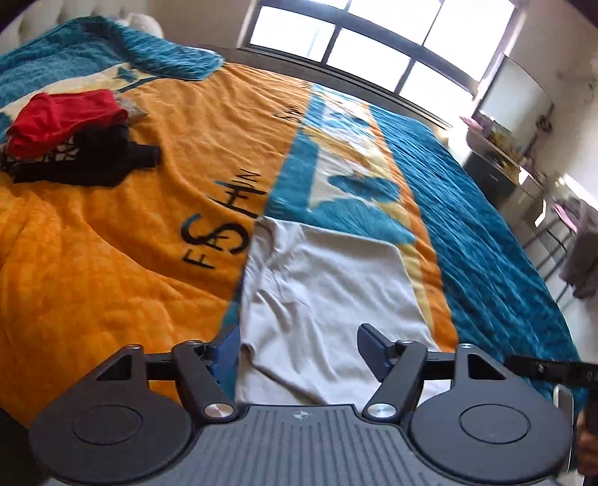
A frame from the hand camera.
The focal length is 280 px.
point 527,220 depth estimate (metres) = 1.780
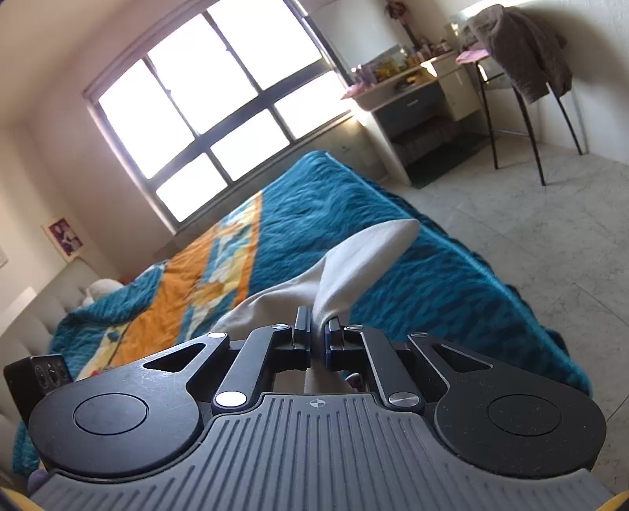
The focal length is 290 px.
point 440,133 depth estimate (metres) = 2.083
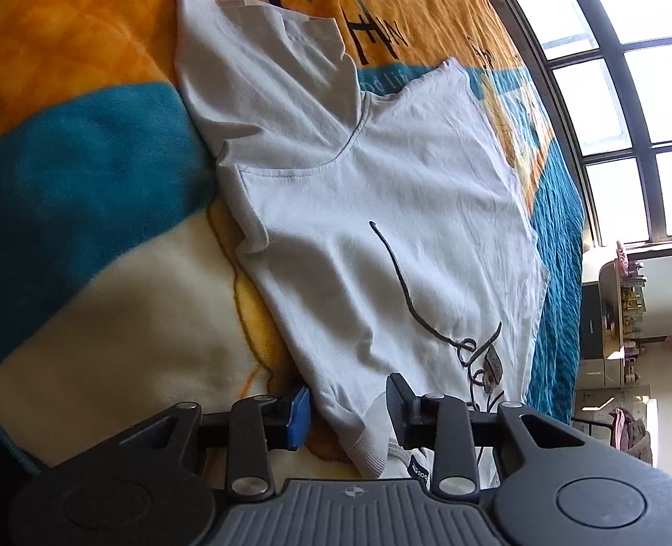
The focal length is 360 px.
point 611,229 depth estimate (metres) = 1.769
